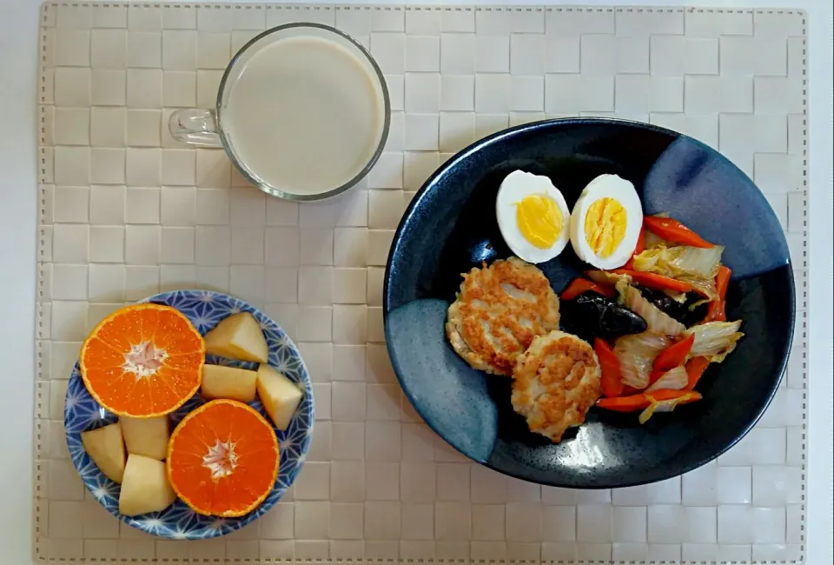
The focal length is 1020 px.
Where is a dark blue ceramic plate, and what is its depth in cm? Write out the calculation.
Pixel: (474, 240)
Endpoints: (387, 299), (794, 306)
Apparent span = sqrt((794 - 387)**2 + (306 - 299)**2) = 407 px
True span ~ 24.0 cm
Distance = focal length * true span / apparent span = 1020 * 24.0 / 407 = 60.1 cm
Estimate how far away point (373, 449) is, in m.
0.628
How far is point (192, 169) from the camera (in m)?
0.626
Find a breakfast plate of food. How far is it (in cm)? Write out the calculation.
Pixel: (588, 302)
Endpoints: (387, 295), (793, 313)
Apparent span = sqrt((793 - 387)**2 + (313 - 295)**2) = 406 px
True span ~ 24.0 cm
Distance = focal length * true span / apparent span = 1020 * 24.0 / 406 = 60.3 cm
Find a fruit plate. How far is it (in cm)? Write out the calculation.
Pixel: (178, 511)
Endpoints: (103, 506), (289, 339)
Apparent span = sqrt((289 - 103)**2 + (506 - 339)**2) = 250 px
True span ~ 14.9 cm
Distance = focal length * true span / apparent span = 1020 * 14.9 / 250 = 60.8 cm
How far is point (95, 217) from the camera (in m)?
0.626
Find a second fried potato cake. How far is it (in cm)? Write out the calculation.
Pixel: (500, 314)
Endpoints: (463, 358), (539, 270)
Apparent span = sqrt((539 - 463)**2 + (358 - 270)**2) = 116 px
True span ~ 6.8 cm
Distance = focal length * true span / apparent span = 1020 * 6.8 / 116 = 59.8 cm
